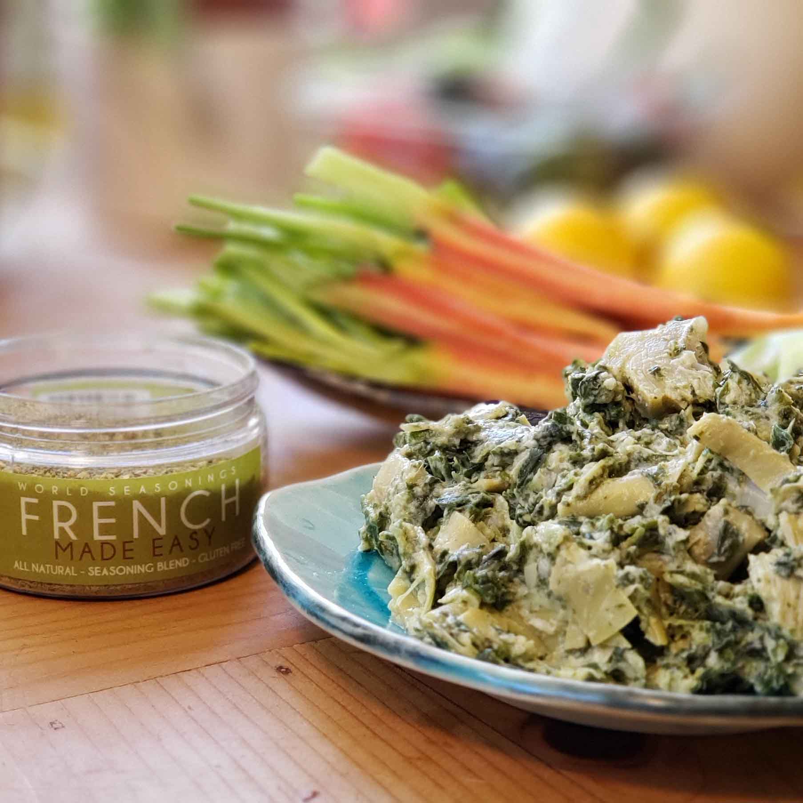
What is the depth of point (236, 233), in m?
0.540
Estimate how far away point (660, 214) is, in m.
0.849
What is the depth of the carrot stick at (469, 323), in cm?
53.8
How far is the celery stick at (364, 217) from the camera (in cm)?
55.1
